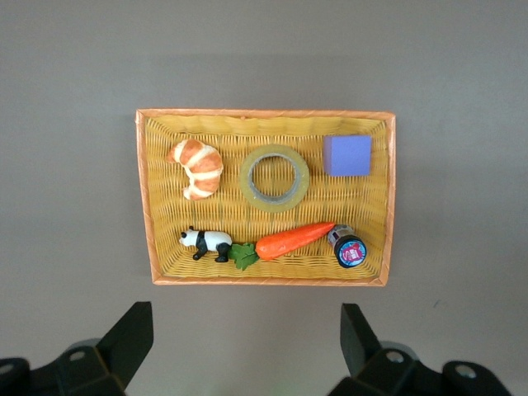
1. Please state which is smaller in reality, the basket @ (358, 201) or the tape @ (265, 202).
the tape
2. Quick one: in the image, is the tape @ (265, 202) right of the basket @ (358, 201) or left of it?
left
